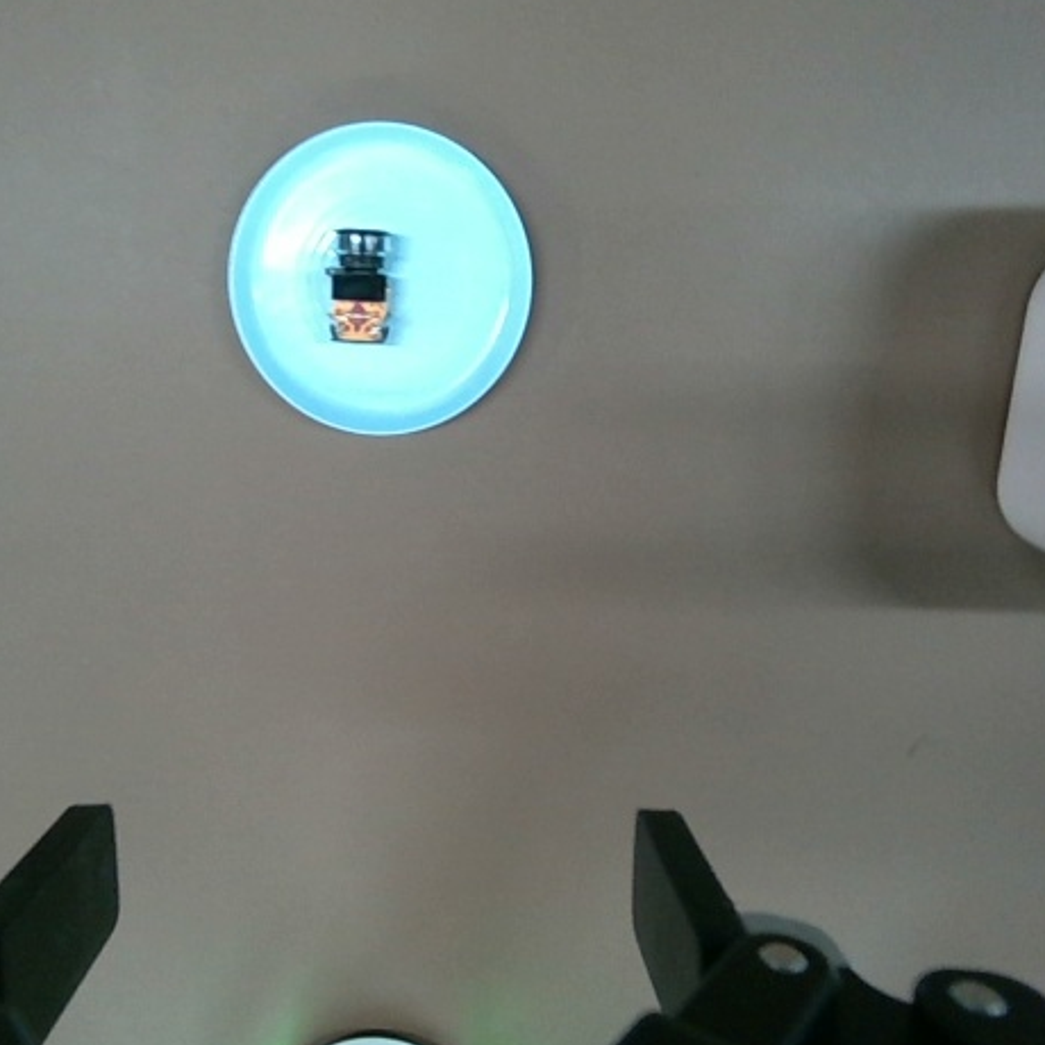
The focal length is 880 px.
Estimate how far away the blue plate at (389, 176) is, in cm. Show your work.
True size ≈ 18.6 cm
Opposite edges: (380, 123), (380, 435)
Apparent size = 435 − 123 = 312 px
Depth = focal length × true size / apparent size = 880 × 18.6 / 312 = 52.5 cm
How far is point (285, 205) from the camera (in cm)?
53.6
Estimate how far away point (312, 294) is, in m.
0.551
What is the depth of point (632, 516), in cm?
58.7
